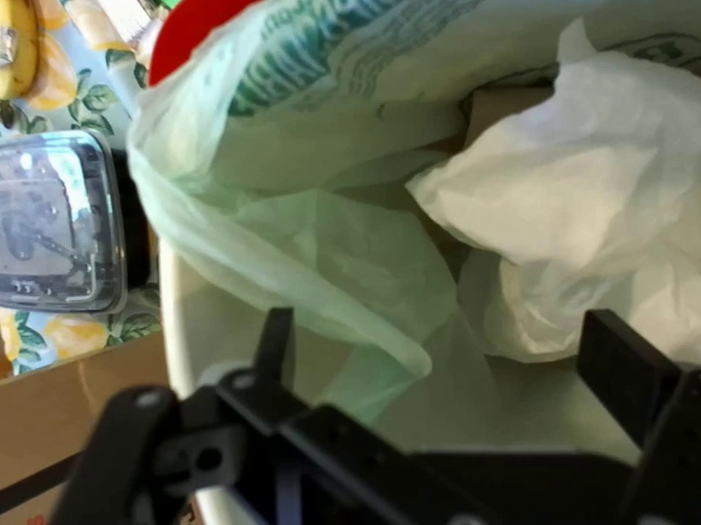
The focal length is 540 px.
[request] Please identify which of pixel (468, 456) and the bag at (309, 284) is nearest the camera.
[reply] pixel (468, 456)
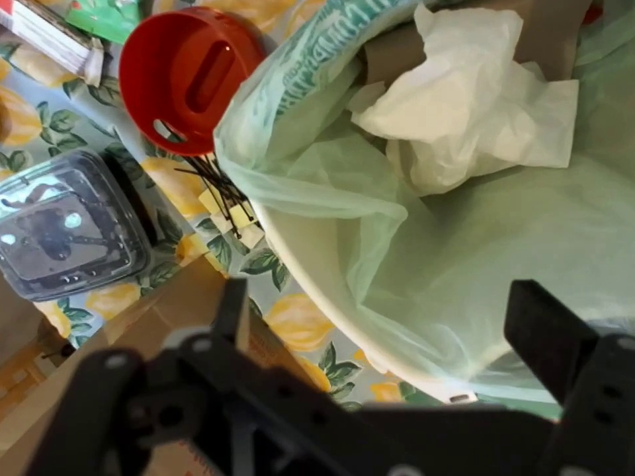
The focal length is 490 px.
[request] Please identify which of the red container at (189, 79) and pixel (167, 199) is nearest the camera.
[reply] red container at (189, 79)
